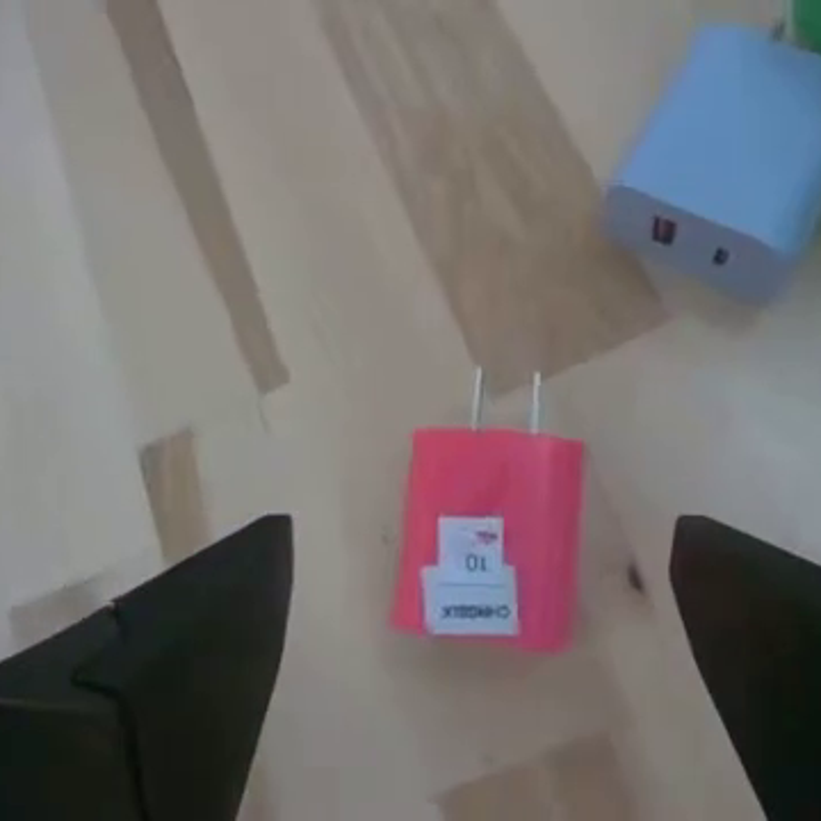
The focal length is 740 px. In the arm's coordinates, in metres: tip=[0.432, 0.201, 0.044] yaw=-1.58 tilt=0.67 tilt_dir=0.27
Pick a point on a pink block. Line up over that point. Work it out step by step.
Pink block: at (498, 541)
Going straight down, the gripper lands at: (503, 556)
Error right in the picture ≈ -0.001 m
Error up in the picture ≈ 0.002 m
Picture right, in the arm's axes = (cos(yaw), sin(yaw)) = (cos(-1.58), sin(-1.58)) = (-0.009, -1.000)
Picture up, in the arm's axes = (-sin(yaw), cos(yaw)) = (1.000, -0.009)
Move = error right × picture right + error up × picture up = -0.001 × (-0.009, -1.000) + 0.002 × (1.000, -0.009) = (0.002, 0.001) m
New position = tip + move = (0.432, 0.201) + (0.002, 0.001) = (0.434, 0.202) m
Length of the move = √(0.002² + 0.001²) = 0.002 m
Lined up to begin with (within 0.02 m)? 0.002 < 0.02, so yes
